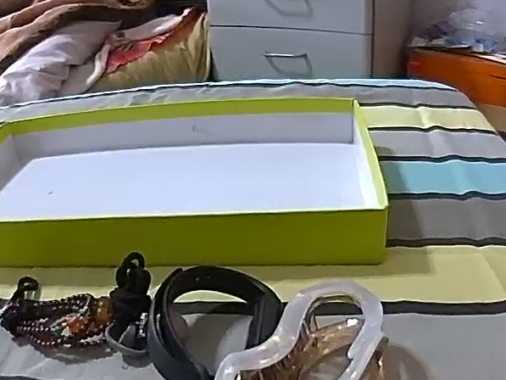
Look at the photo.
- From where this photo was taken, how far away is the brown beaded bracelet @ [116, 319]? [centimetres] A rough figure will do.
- I'd estimate 22 cm.
